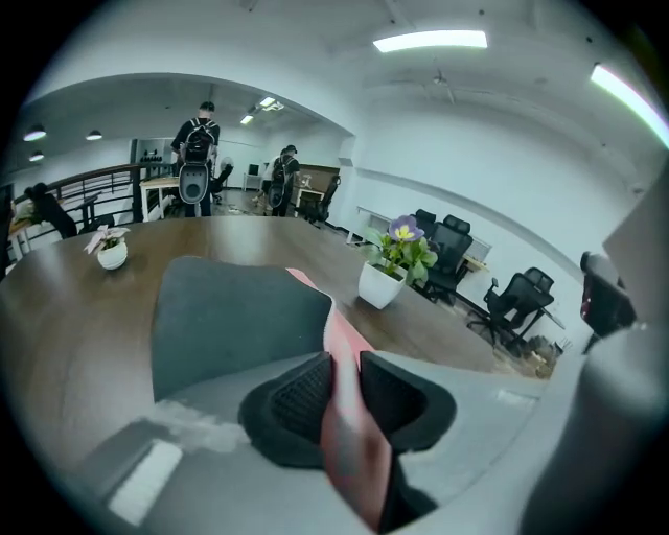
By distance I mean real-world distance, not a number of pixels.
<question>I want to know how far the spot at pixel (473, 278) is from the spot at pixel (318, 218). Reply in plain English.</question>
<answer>In the real scene, the spot at pixel (473, 278) and the spot at pixel (318, 218) are separated by 8.6 ft, point to point.</answer>
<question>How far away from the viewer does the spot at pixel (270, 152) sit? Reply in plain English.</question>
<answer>From the lens, the spot at pixel (270, 152) is about 14.4 ft away.</answer>
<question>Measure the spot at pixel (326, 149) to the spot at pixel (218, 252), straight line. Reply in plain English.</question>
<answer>The distance separating the spot at pixel (326, 149) and the spot at pixel (218, 252) is roughly 13.0 ft.</answer>
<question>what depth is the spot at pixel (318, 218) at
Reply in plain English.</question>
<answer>The spot at pixel (318, 218) sits 8.4 ft from the camera.</answer>
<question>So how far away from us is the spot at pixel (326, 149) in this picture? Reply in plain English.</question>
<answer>The camera depth at the spot at pixel (326, 149) is 10.2 ft.</answer>
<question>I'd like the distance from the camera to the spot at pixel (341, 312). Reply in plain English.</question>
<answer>The distance between the lens and the spot at pixel (341, 312) is 0.8 ft.</answer>
